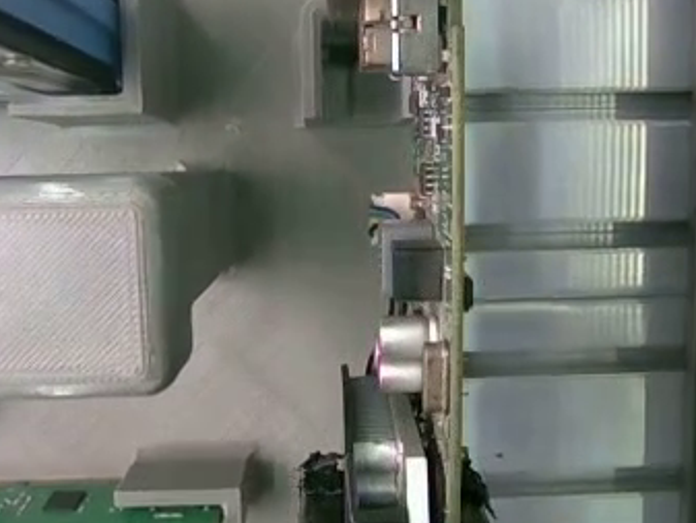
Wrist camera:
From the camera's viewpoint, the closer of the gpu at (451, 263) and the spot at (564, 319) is the gpu at (451, 263).
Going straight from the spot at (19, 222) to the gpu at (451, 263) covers 60 mm.
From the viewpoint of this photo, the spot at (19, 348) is 104 mm away.
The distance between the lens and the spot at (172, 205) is 109 mm.
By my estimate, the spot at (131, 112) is 199 mm from the camera.
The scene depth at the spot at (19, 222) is 102 mm.
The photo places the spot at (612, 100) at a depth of 246 mm.
